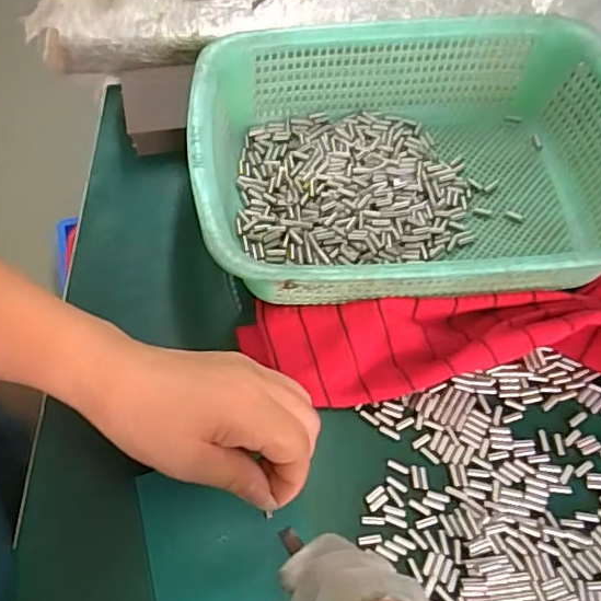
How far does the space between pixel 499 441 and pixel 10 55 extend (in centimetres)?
161.0

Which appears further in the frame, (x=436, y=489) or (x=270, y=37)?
(x=270, y=37)

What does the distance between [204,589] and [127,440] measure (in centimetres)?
10.1

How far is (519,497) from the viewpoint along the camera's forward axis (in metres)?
0.38

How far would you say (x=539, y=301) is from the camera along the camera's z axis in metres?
0.42

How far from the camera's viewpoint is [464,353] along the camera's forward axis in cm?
39.5

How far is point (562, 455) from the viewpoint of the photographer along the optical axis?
0.40 m

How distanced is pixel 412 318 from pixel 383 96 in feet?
0.66

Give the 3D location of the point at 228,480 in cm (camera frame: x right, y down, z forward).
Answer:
(-4.0, 9.6, 32.5)

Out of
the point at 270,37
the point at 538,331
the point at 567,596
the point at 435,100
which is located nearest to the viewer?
the point at 567,596

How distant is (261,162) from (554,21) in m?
0.23

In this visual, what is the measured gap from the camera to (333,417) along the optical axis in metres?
0.40

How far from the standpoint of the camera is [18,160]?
1522mm

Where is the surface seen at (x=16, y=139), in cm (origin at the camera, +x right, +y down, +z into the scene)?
(-72.0, -40.4, 152.2)

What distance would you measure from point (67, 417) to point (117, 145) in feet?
0.76

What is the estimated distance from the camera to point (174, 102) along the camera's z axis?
477 millimetres

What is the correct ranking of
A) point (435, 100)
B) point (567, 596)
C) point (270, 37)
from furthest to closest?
point (435, 100), point (270, 37), point (567, 596)

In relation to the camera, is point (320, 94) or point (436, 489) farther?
point (320, 94)

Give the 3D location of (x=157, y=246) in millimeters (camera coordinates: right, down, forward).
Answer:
(-105, -38, 442)

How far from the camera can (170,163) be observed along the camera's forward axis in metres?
0.49

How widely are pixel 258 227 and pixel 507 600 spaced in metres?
0.28

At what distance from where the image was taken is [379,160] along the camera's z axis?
48.8 centimetres

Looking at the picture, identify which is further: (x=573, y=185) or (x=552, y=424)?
(x=573, y=185)
